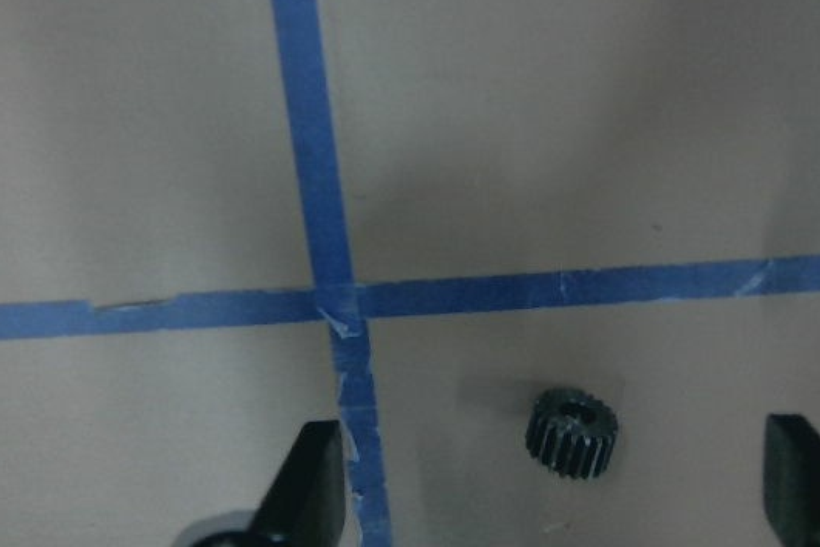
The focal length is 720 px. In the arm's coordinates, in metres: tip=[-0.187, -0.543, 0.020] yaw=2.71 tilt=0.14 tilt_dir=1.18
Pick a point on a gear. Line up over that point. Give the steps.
Gear: pixel (573, 427)
Spot straight below the gripper: (541, 371)
Offset right in the image ≈ 0.007 m
Offset up in the image ≈ -0.009 m
Image right, in the arm's axes = (cos(yaw), sin(yaw)) = (cos(2.71), sin(2.71)) = (-0.908, 0.418)
Image up, in the arm's axes = (-sin(yaw), cos(yaw)) = (-0.418, -0.908)
Move = offset right × image right + offset up × image up = 0.007 × (-0.908, 0.418) + (-0.009) × (-0.418, -0.908) = (-0.003, 0.011) m
Target = tip + move = (-0.187, -0.543) + (-0.003, 0.011) = (-0.190, -0.532) m
Distance to move = √((-0.003)² + 0.011²) = 0.011 m
Lined up already (within 0.02 m)? 0.011 < 0.02, so yes
